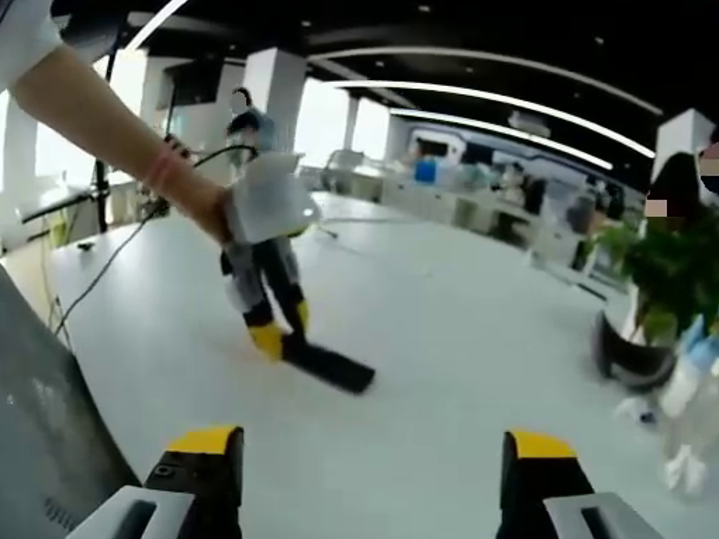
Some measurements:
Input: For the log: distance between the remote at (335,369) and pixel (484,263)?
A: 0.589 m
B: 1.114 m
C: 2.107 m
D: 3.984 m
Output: A
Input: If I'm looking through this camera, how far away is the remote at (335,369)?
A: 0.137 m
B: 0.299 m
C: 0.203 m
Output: B
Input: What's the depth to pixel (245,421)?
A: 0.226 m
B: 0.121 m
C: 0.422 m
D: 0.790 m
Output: A
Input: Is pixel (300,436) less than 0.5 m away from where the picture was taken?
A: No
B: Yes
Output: B
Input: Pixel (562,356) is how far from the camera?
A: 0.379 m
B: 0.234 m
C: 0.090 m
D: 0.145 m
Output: A
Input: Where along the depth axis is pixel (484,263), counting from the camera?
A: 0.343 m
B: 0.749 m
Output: B
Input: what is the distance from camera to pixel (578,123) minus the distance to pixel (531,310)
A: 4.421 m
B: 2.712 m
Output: B
